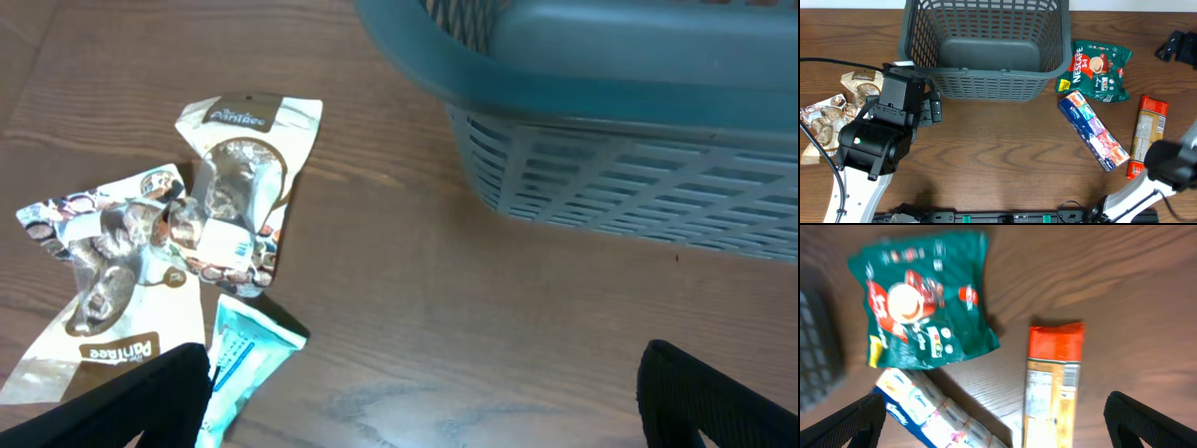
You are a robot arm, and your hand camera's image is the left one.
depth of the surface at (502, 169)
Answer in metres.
~0.233 m
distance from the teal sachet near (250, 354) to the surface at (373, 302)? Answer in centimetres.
~11.7 cm
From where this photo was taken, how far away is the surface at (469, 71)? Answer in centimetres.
~12.6 cm
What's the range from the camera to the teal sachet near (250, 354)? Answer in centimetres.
~35.1 cm
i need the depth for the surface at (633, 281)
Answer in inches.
~14.2 in
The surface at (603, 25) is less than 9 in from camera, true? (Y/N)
N
